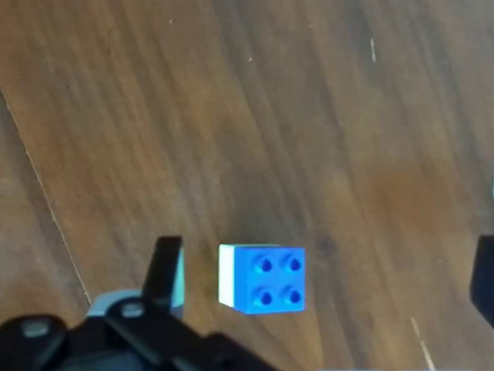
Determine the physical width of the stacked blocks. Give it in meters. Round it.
0.03m
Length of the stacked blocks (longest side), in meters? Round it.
0.05m
